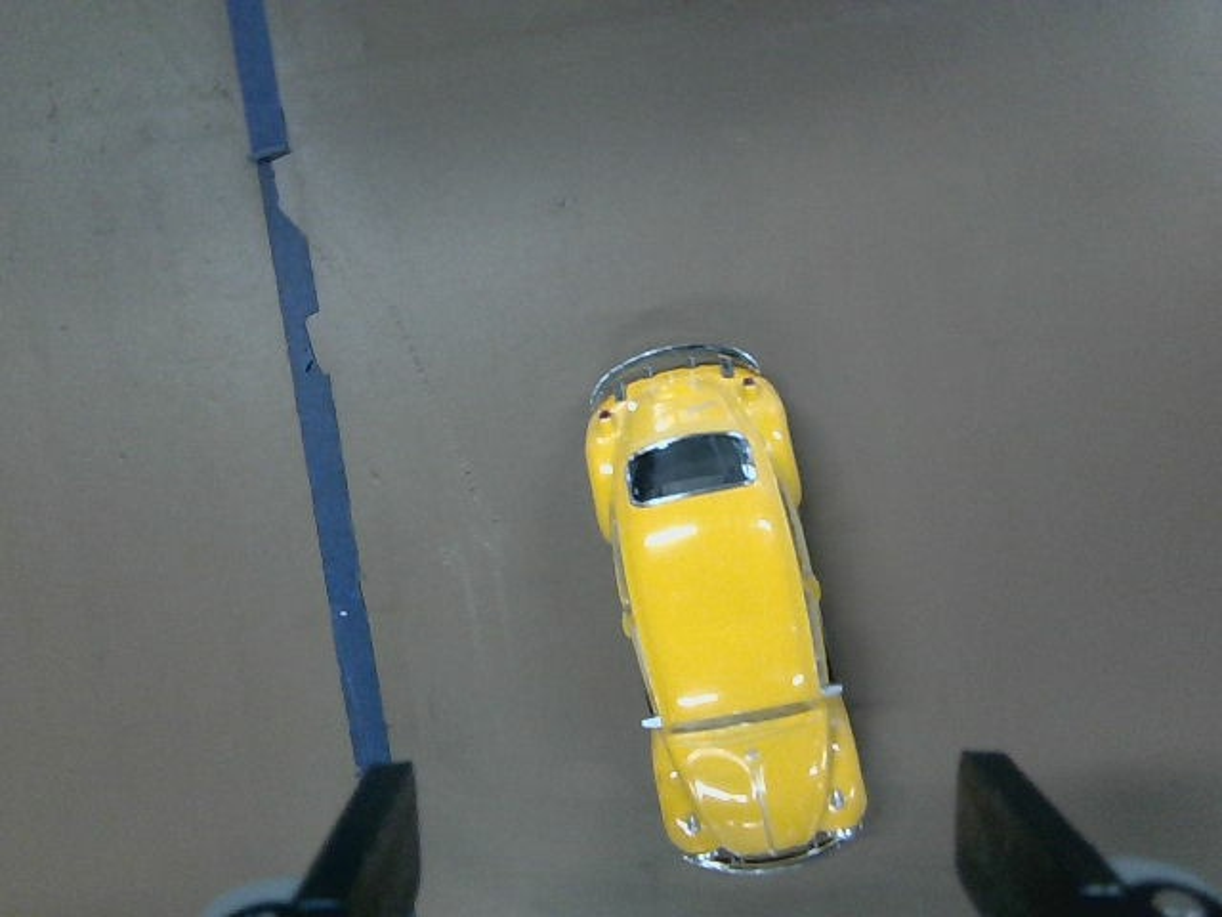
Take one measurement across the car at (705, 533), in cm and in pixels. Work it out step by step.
Physical size ≈ 12.2 cm
Edge pixels: (665, 349), (778, 864)
Apparent size = √((778 − 665)² + (864 − 349)²) = 527 px
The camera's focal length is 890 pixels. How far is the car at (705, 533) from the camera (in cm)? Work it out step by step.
Depth = focal length × physical size ÷ apparent size = 890 × 12.2 ÷ 527 = 20.6 cm
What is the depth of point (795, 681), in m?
0.186
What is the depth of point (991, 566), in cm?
21.3
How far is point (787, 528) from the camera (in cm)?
18.8
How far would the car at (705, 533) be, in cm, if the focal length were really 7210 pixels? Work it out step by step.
Depth = focal length × physical size ÷ apparent size = 7210 × 12.2 ÷ 527 = 166.9 cm
